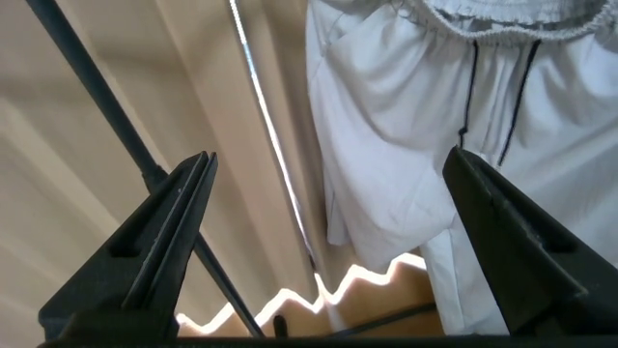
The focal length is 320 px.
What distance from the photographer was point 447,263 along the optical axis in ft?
2.05

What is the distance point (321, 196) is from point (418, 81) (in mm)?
441

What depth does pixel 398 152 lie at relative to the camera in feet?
1.68

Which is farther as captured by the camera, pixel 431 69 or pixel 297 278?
pixel 297 278

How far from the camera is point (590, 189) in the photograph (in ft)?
1.03

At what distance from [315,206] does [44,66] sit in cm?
59.5

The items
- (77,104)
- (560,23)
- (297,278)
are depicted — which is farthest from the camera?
(297,278)

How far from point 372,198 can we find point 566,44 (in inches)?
14.31

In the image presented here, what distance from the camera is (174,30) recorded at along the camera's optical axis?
516 mm

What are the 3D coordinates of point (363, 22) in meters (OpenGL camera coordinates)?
(0.077, 0.203, -0.419)

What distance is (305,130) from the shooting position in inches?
26.02

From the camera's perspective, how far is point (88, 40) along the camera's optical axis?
453mm

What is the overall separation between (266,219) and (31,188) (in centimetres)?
50.0

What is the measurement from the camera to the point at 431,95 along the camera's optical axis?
16.21 inches

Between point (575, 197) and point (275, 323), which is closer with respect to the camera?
point (575, 197)

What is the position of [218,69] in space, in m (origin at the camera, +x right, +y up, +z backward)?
(-0.153, 0.185, -0.552)

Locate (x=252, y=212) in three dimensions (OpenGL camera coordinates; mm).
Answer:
(-141, -100, -832)

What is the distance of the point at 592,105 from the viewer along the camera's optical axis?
0.27m

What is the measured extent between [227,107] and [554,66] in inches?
19.68

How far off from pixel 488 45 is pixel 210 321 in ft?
3.74

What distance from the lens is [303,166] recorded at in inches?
28.00

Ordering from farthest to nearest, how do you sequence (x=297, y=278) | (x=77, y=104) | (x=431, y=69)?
(x=297, y=278) > (x=77, y=104) > (x=431, y=69)
